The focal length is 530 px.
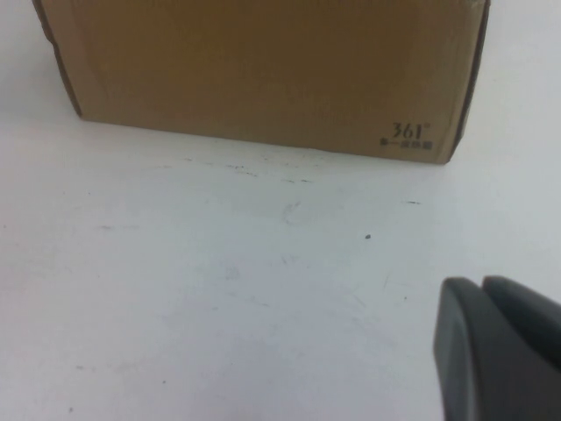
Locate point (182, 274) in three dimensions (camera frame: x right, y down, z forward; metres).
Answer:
(-0.058, 0.038, 0.340)

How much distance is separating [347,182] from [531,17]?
34.3 cm

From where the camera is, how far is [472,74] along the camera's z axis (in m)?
0.345

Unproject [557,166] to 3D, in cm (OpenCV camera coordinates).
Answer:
(21.1, -3.7, 39.5)

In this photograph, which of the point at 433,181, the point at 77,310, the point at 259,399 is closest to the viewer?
the point at 259,399

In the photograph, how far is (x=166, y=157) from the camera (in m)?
0.431

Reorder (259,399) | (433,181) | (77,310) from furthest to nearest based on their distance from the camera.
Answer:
(433,181)
(77,310)
(259,399)

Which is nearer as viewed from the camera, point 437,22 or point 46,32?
point 437,22

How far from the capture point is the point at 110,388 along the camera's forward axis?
0.284m

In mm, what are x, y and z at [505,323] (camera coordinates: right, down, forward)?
(40, 18, 91)

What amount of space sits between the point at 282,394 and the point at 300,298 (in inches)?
2.46

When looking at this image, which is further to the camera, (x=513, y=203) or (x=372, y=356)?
(x=513, y=203)

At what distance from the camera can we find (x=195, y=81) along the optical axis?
0.408 meters

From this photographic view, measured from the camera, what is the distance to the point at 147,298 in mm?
327

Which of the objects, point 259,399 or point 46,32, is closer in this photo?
point 259,399

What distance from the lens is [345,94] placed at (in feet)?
1.235

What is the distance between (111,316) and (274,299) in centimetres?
9.9

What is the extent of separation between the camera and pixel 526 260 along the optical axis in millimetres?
332

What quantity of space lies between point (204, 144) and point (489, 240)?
23.3 cm

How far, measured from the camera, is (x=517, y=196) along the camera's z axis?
0.374 meters

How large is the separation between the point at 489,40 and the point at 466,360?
1.777ft

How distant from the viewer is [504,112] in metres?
0.449

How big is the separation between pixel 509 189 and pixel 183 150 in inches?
9.92
